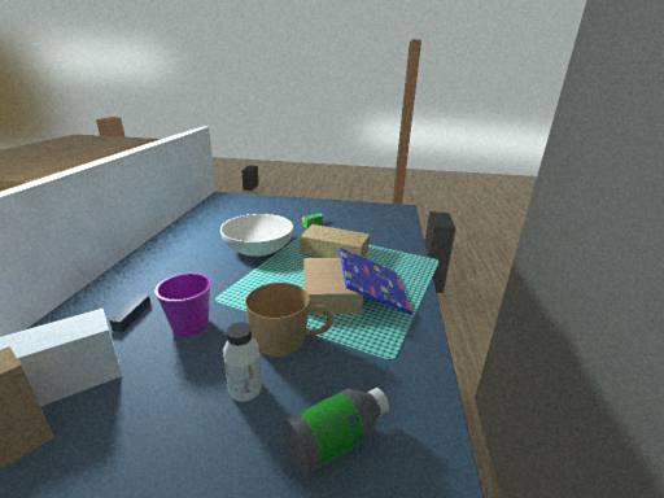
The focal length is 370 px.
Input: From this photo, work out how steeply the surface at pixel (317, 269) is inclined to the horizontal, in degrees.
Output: 0°.
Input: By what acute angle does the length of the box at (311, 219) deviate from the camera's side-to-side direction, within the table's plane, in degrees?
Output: 40°.
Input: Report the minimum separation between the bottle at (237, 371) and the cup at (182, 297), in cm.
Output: 11.5 cm.
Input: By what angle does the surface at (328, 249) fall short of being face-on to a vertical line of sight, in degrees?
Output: 90°.
